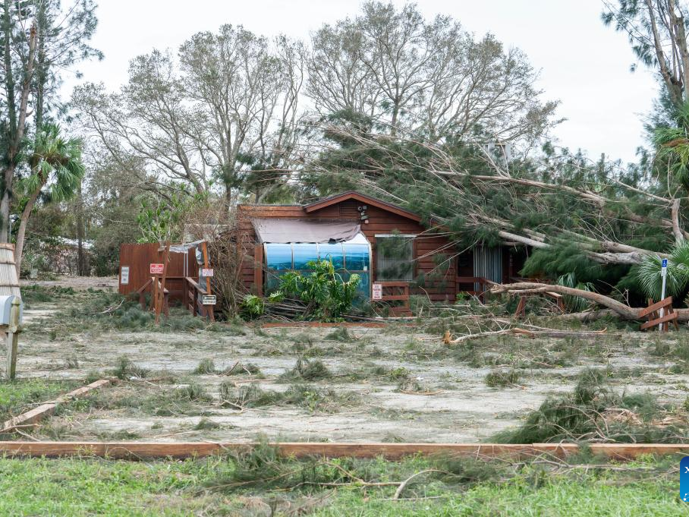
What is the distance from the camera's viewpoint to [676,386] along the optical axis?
30.5ft

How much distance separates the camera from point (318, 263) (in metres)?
21.0

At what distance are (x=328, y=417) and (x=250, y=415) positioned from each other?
72 cm

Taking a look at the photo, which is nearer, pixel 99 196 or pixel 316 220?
pixel 316 220

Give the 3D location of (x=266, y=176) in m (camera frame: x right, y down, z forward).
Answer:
(-2.61, -2.75, 27.53)

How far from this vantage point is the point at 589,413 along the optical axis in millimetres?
6650

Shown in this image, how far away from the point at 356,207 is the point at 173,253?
5535 mm

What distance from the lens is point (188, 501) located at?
458 centimetres

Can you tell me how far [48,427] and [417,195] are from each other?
1725cm

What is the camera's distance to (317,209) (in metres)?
24.1

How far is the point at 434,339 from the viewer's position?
50.0 ft

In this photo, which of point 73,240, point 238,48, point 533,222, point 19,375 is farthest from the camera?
point 73,240

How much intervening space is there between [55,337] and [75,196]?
908 inches

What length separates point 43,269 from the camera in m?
43.8

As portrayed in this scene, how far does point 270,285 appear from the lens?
69.6 ft

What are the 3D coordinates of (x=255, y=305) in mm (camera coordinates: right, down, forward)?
(-2146, 1132, 19771)

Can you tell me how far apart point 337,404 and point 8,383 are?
12.3 ft

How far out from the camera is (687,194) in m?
17.9

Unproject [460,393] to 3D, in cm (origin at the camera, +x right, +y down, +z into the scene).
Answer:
(129, 149, 906)

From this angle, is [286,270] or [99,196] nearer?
[286,270]

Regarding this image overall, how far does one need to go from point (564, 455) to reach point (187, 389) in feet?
13.9

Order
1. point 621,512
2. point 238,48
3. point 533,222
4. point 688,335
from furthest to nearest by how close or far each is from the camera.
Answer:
point 238,48 → point 533,222 → point 688,335 → point 621,512
